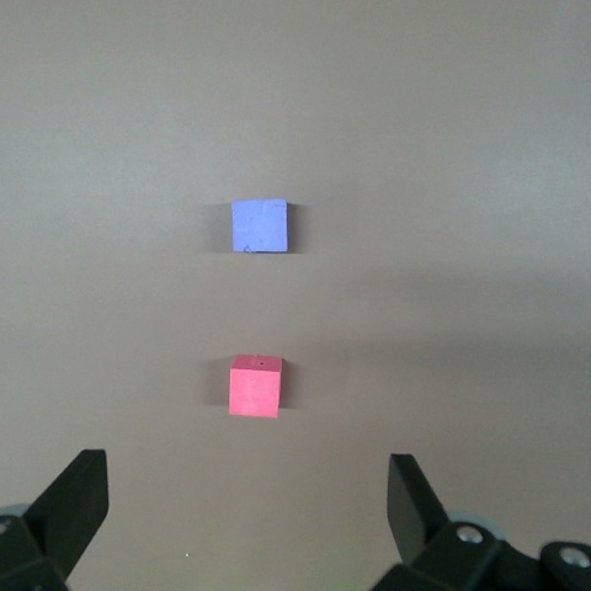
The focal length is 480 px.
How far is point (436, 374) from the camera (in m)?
0.62
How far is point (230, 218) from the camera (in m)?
0.60
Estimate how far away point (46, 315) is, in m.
0.64
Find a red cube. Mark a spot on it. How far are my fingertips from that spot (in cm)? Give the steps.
Where the fingertips would meet: at (248, 481), depth ≈ 16.4 cm
Red cube: at (254, 387), depth ≈ 57.8 cm
Ahead = object depth - fingertip depth = 57.8 - 16.4 = 41.4 cm
Right of the fingertips ≈ -1.9 cm
Down from the fingertips ≈ 4.2 cm
Straight-line distance = sqrt(ahead^2 + right^2 + down^2) = sqrt(41.4^2 + (-1.9)^2 + 4.2^2) = 41.7 cm
